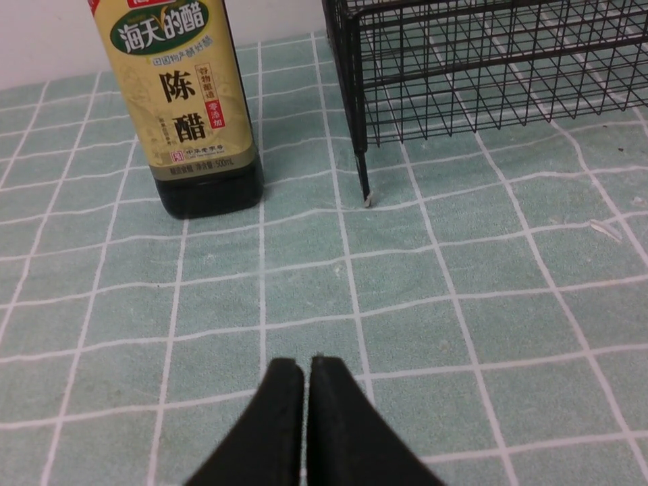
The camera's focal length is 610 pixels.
<question>Calculate the distance from the surface at <92, 426> to the surface at <455, 241>. Roughly is fine.</question>
<answer>0.20 m</answer>
<question>Along the viewing direction, how far away is the surface at <523, 64>? Roughly is fine.</question>
<answer>0.47 m</answer>
<question>In terms of distance to the camera, which is greater: the surface at <597, 322> or the surface at <420, 138>?</question>
<answer>the surface at <420, 138></answer>
